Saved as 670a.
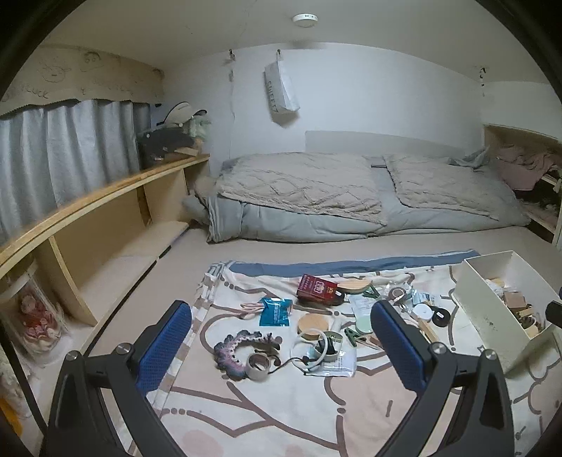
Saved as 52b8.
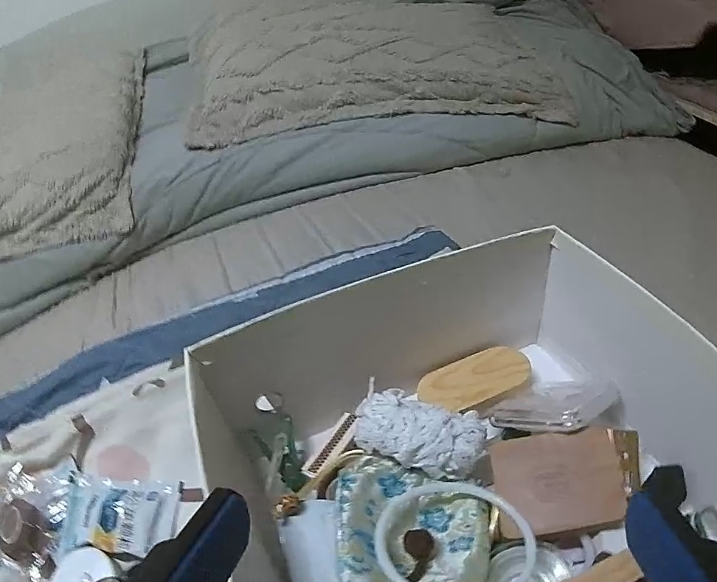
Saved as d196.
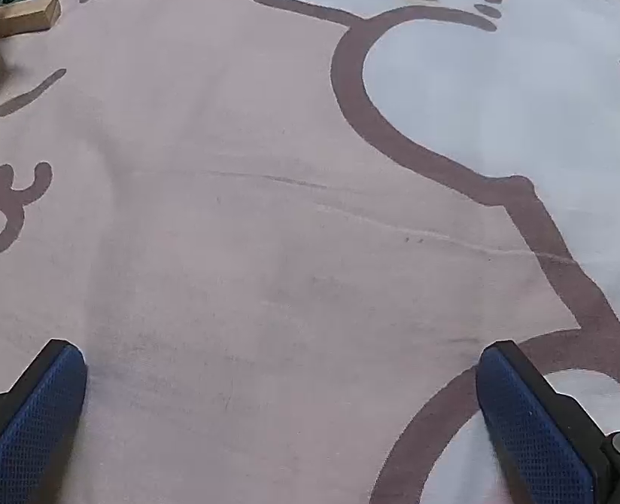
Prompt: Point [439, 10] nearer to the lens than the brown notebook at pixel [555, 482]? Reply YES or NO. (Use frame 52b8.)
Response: NO

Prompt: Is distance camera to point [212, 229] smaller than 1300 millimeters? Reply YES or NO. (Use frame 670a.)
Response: YES

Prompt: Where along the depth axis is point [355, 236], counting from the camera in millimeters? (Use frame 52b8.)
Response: 574 millimeters.

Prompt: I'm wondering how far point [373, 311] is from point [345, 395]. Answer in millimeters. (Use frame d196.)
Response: Estimated: 22 millimeters.

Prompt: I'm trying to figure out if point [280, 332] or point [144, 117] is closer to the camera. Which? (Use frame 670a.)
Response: Point [280, 332], by the look of it.

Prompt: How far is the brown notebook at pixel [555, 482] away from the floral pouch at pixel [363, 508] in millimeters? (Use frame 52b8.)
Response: Around 109 millimeters, point to point.

